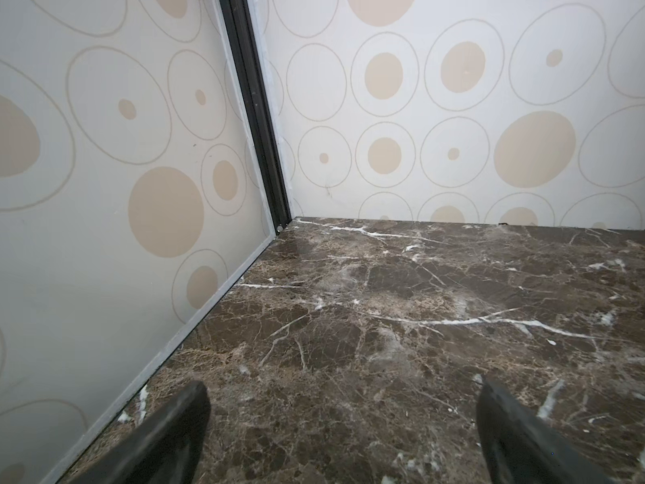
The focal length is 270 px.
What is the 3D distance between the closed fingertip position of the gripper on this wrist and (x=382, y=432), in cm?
13.7

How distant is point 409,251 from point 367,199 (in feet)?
0.524

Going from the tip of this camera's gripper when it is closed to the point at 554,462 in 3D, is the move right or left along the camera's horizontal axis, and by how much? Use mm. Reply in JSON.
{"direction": "right", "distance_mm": 46}

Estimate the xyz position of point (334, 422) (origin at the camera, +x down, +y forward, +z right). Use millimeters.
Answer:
(130, 209, 10)

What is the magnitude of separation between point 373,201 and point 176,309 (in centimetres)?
35.4

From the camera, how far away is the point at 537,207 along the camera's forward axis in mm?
415

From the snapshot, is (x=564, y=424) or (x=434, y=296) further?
(x=434, y=296)

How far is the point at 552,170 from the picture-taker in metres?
0.387

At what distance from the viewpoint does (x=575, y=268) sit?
0.998 ft

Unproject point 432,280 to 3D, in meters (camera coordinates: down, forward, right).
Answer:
(0.044, 0.324, 0.136)

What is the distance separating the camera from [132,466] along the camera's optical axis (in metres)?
0.066

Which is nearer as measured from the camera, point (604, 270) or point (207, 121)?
point (604, 270)

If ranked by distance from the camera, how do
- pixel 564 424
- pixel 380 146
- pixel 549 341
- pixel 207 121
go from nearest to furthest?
pixel 564 424 < pixel 549 341 < pixel 207 121 < pixel 380 146

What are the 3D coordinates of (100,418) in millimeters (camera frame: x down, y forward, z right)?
(169, 295, -226)

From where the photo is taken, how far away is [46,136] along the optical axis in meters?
0.246

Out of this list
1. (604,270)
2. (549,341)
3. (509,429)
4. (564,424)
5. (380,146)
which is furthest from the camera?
(380,146)

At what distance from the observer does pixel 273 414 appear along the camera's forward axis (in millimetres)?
223

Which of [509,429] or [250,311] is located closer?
[509,429]

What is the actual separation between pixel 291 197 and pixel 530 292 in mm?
430

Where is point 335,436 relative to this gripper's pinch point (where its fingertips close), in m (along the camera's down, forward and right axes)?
(0.084, 0.107, 0.004)

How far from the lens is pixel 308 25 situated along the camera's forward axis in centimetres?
41.4

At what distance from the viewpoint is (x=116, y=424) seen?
239 millimetres

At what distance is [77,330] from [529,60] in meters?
0.595

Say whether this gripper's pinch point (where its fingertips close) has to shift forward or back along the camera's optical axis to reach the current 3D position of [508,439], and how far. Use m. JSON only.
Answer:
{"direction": "back", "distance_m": 0.021}

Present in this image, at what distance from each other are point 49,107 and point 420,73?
42.3cm

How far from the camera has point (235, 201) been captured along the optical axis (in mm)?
473

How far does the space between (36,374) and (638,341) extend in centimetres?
52.1
